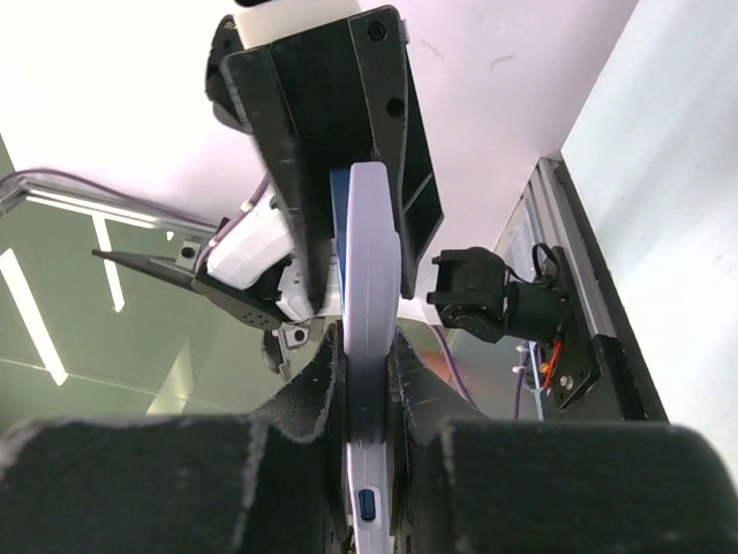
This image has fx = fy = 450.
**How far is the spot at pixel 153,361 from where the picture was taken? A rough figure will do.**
Measured from the camera, the spot at pixel 153,361 is 62in away.

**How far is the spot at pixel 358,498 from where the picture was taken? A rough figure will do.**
Measured from the camera, the spot at pixel 358,498 is 5in away.

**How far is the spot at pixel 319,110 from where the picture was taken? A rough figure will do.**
Measured from the camera, the spot at pixel 319,110 is 9in away.

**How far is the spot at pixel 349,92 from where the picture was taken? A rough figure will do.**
Measured from the camera, the spot at pixel 349,92 is 8in away.

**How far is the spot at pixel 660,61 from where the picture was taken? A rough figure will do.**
Measured from the camera, the spot at pixel 660,61 is 17in away.

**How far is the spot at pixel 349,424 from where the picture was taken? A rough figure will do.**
Measured from the camera, the spot at pixel 349,424 is 5in away.

